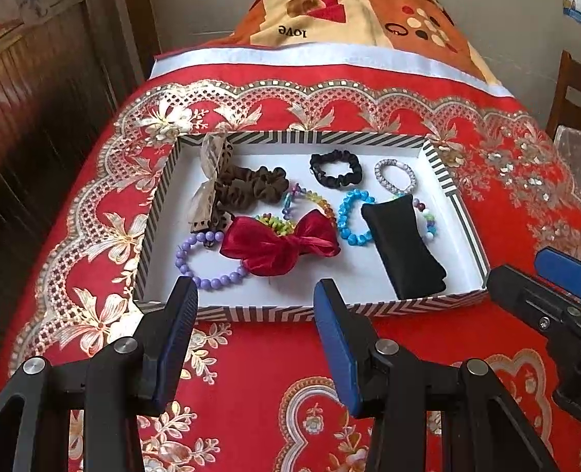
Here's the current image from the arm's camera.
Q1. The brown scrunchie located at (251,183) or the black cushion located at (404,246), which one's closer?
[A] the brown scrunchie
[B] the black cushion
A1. [B] the black cushion

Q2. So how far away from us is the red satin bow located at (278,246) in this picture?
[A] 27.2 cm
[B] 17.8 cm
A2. [A] 27.2 cm

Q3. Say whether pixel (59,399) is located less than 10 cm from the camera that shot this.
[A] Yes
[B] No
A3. [A] Yes

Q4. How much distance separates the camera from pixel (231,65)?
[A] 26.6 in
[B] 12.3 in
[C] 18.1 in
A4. [C] 18.1 in

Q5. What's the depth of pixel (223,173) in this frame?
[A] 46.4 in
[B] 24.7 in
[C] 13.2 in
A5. [C] 13.2 in

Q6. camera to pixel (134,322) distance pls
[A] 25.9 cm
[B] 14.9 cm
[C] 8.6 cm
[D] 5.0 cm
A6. [A] 25.9 cm

